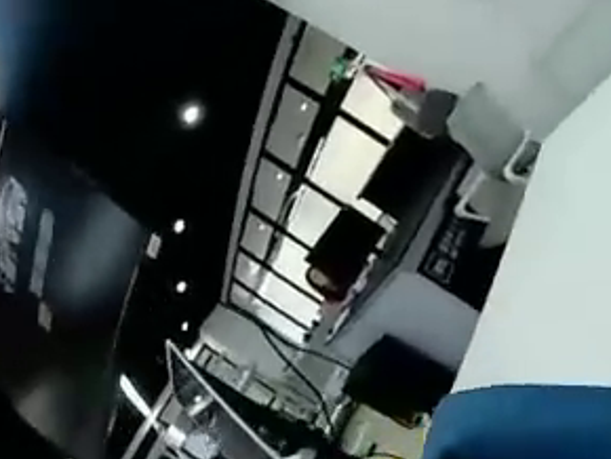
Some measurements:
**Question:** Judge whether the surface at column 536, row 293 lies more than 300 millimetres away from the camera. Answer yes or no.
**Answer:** yes

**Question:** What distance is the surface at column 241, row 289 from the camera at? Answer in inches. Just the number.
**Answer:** 247.9

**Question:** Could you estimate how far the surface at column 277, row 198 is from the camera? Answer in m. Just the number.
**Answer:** 4.887

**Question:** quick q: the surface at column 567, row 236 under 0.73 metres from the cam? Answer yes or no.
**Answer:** yes

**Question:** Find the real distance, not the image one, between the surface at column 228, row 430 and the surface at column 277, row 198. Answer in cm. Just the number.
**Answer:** 430.8

